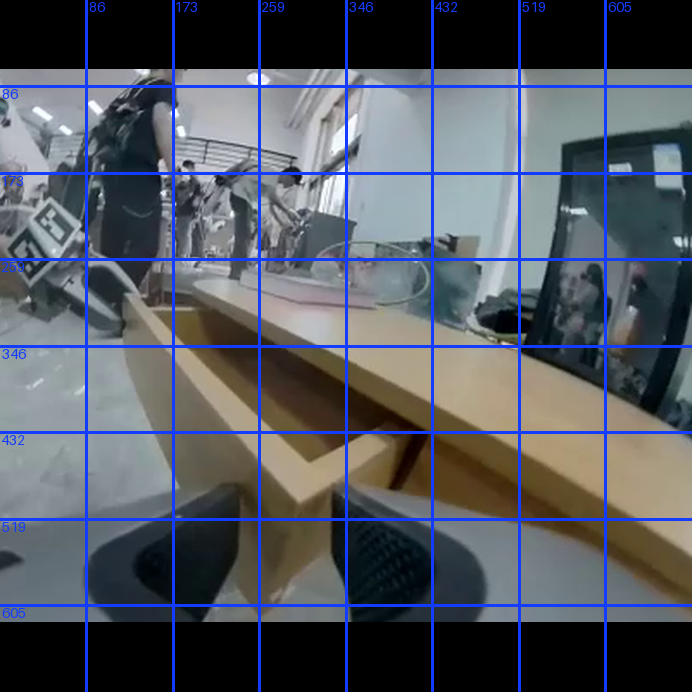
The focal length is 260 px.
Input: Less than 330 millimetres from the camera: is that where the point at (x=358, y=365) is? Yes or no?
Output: yes
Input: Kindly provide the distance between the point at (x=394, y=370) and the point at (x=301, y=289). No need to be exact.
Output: My estimate is 245 millimetres.
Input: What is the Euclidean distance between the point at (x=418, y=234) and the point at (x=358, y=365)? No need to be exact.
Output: Estimated: 2405 millimetres.
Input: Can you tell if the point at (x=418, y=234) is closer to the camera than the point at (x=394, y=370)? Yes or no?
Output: no
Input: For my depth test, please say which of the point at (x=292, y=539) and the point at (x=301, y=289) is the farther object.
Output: I think the point at (x=301, y=289).
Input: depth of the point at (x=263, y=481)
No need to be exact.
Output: Its depth is about 93 millimetres.
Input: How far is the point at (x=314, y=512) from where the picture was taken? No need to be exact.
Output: The point at (x=314, y=512) sits about 95 millimetres away.
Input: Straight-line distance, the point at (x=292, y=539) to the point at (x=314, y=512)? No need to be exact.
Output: Roughly 15 millimetres in a straight line.
